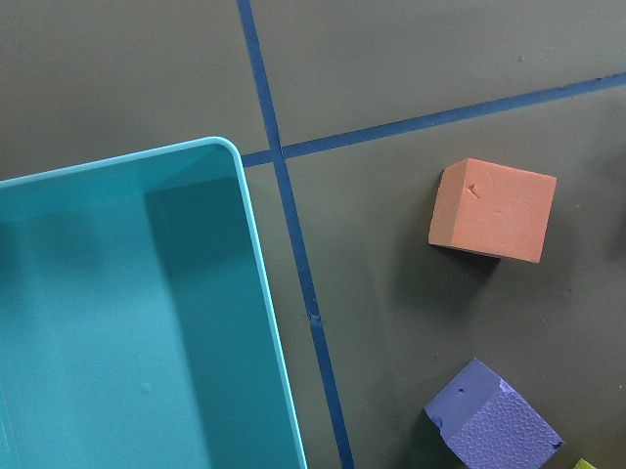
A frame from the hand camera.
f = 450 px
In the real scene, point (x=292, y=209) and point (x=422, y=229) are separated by 0.104 m, point to point.
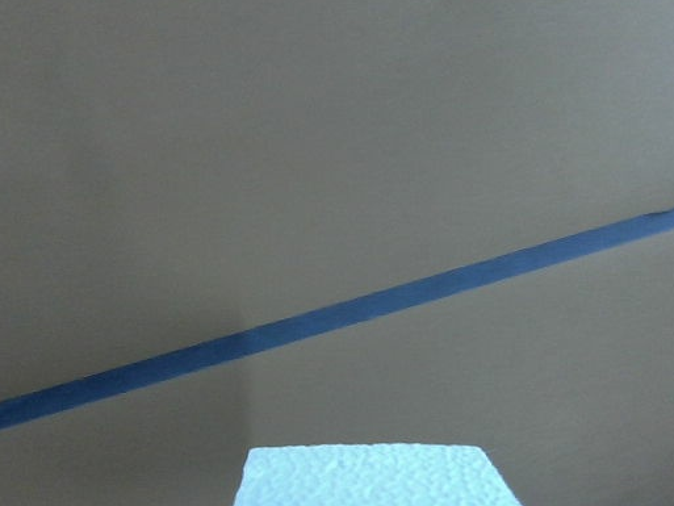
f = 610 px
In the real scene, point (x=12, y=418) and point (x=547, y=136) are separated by 0.231 m, point to point.
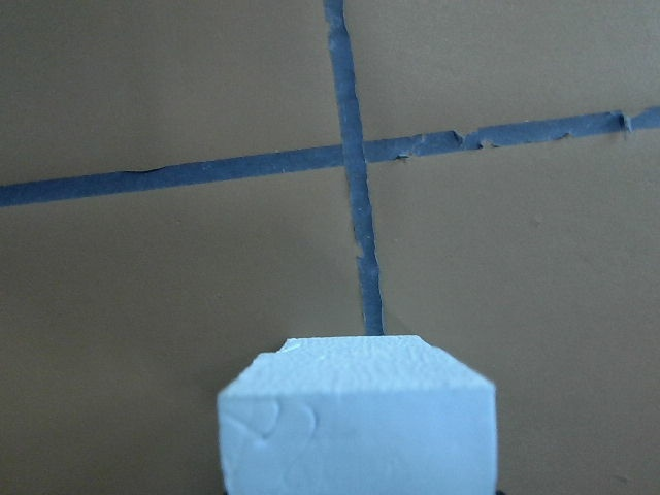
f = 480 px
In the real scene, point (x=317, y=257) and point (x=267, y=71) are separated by 0.088 m, point to point.
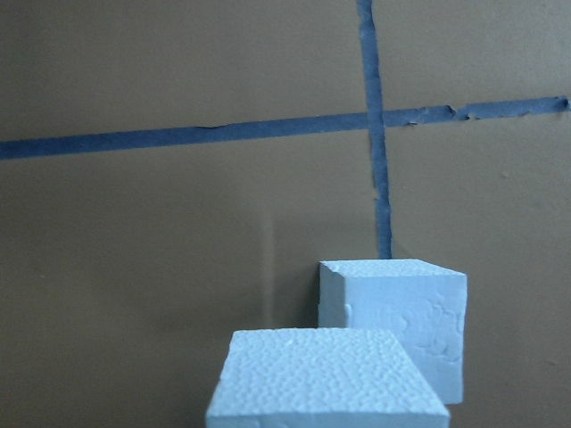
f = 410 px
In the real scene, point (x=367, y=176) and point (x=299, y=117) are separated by 0.054 m, point to point.
